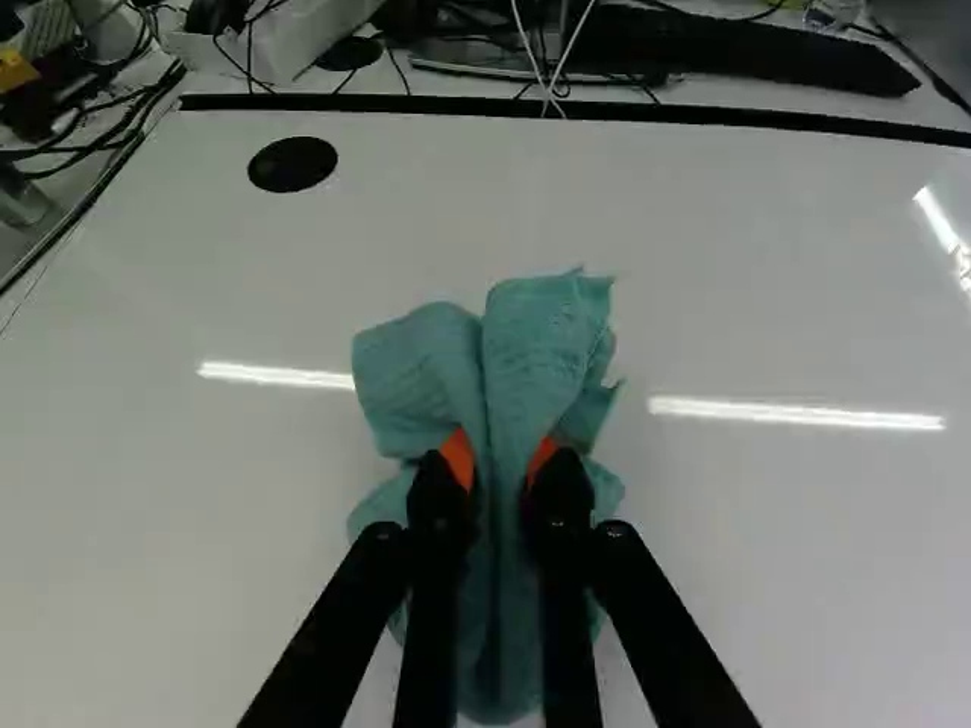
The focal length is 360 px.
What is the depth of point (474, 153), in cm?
37.2
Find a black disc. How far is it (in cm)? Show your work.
Pixel: (292, 166)
Edge pixels: (249, 164), (336, 164)
Size in pixels = 336 - 249 = 87 px
True size: about 8.7 cm
Depth = focal length * true size / size in pixels = 360 * 8.7 / 87 = 36.0 cm
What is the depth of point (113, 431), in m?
0.232
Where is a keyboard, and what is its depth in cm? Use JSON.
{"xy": [625, 38], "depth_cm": 41.0}
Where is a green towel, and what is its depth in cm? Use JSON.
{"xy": [513, 375], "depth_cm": 15.6}
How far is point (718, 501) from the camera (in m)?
0.222
